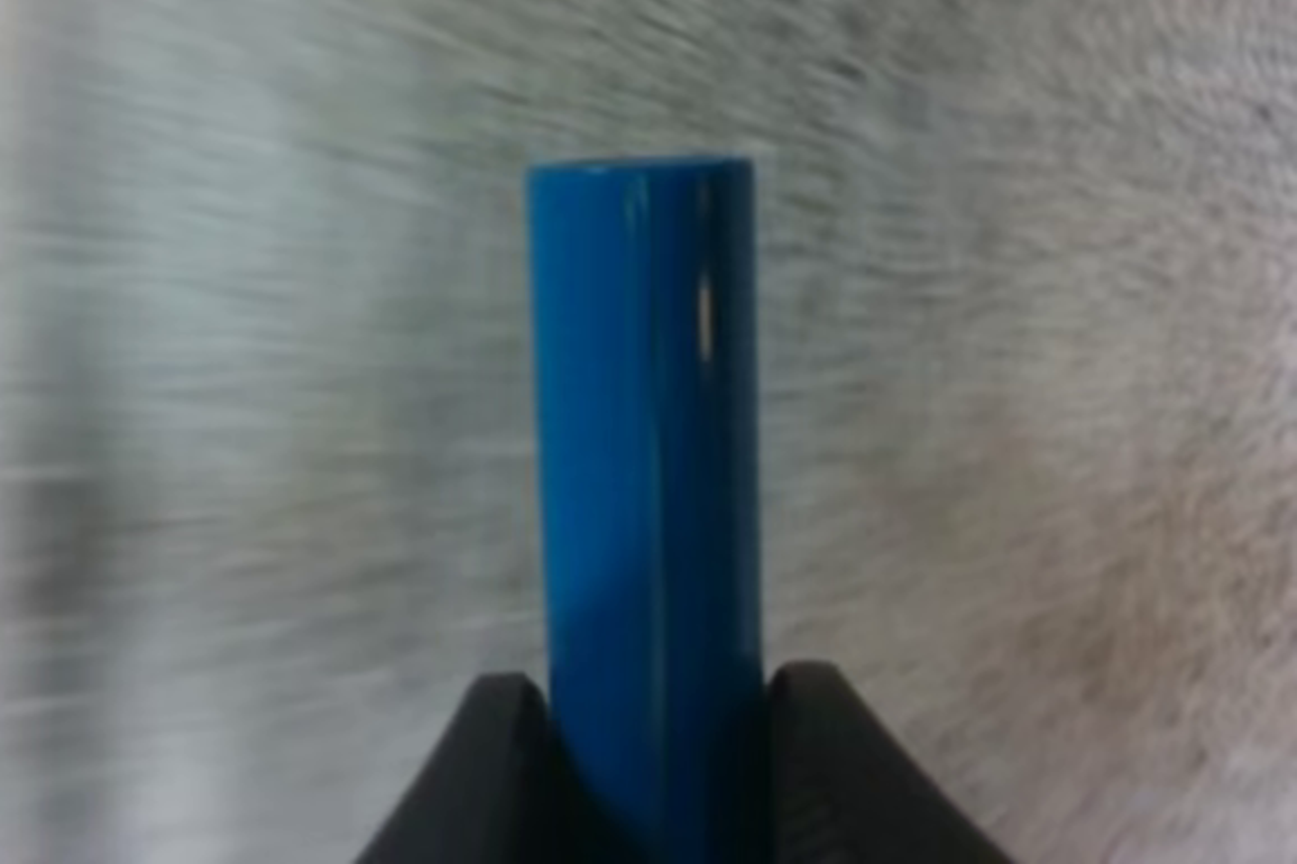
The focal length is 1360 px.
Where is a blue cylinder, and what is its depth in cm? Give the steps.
Pixel: (640, 245)
Edges: (544, 516), (755, 508)
Span in the image = √((755 − 544)² + (516 − 508)²) = 211 px
Real span ≈ 1.4 cm
Distance = focal length × real span / span in the image = 1360 × 1.4 / 211 = 9.0 cm
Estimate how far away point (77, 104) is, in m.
0.155
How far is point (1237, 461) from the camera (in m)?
0.144
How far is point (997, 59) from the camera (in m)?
0.138
